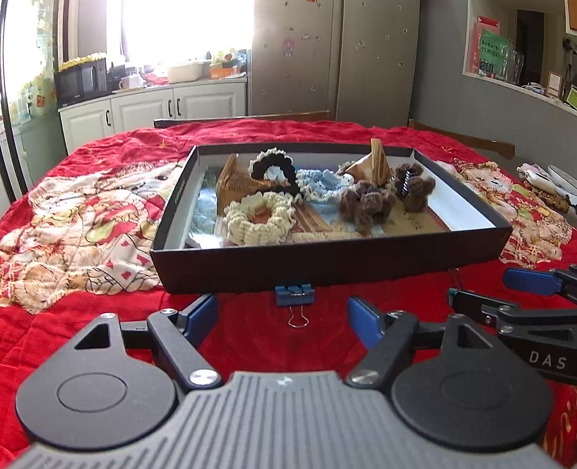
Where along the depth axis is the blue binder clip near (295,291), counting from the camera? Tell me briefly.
The depth is 18.7 centimeters.
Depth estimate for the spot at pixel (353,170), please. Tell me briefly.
About 30.8 centimeters.
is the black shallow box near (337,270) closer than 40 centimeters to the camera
Yes.
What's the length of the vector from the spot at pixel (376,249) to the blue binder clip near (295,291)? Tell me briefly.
6.4 centimeters or so.
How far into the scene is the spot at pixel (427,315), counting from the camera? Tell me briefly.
About 18.0 centimeters.
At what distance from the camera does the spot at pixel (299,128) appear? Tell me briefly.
54.3 centimeters or so.
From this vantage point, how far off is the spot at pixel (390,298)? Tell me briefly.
I'd say 19.4 centimeters.
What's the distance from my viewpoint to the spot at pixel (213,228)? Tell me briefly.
Roughly 24.4 centimeters.
